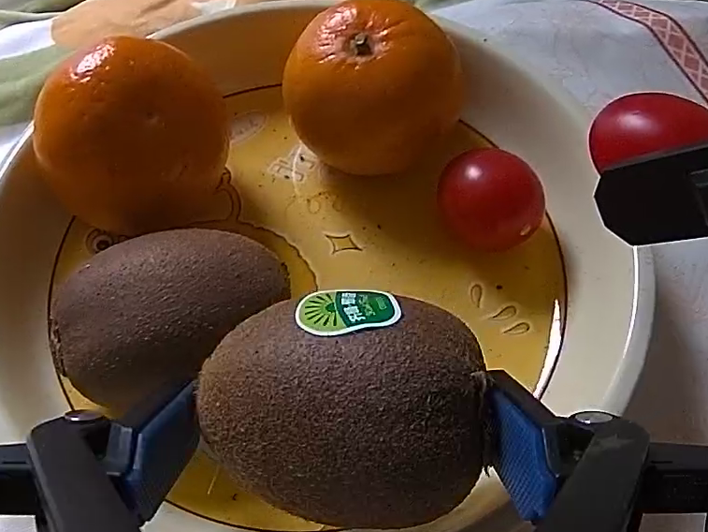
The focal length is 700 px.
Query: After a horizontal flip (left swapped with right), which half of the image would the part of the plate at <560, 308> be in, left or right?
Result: left
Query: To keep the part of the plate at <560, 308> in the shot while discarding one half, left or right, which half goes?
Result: left
